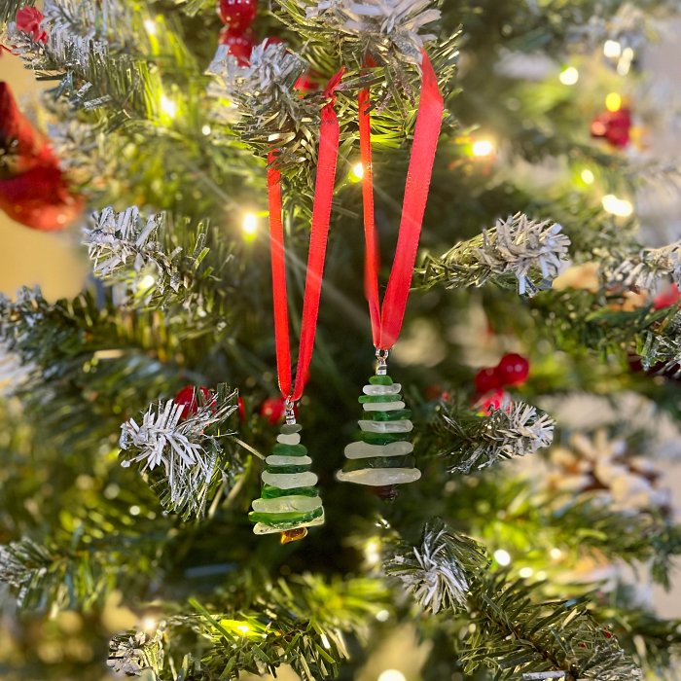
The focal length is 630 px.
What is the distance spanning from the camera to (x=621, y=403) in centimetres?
58

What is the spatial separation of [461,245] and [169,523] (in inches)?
10.6

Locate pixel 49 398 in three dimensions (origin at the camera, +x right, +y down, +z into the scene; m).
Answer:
(-0.21, 0.04, 0.46)

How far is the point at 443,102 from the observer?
11.4 inches

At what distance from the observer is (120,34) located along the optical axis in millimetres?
381

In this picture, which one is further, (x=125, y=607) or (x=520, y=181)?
(x=520, y=181)

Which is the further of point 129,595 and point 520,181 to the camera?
point 520,181

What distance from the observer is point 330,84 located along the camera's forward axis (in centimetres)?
29

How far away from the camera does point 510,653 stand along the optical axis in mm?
312

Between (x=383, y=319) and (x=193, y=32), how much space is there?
29 cm

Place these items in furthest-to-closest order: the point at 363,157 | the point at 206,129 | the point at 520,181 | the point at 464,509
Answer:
the point at 520,181
the point at 464,509
the point at 206,129
the point at 363,157

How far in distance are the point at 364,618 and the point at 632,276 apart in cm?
28

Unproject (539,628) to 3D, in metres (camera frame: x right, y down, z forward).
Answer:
(0.10, 0.14, 0.31)

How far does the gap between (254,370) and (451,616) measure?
0.21 meters

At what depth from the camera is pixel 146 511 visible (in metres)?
0.44

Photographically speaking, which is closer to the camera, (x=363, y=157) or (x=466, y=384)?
(x=363, y=157)

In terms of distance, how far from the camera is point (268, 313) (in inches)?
18.7

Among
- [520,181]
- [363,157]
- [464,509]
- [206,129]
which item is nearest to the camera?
[363,157]

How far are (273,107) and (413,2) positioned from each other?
71 millimetres

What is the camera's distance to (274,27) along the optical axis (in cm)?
44

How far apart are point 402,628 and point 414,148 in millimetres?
392

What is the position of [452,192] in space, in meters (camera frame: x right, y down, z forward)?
(0.09, -0.11, 0.48)

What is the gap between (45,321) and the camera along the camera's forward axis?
0.40m
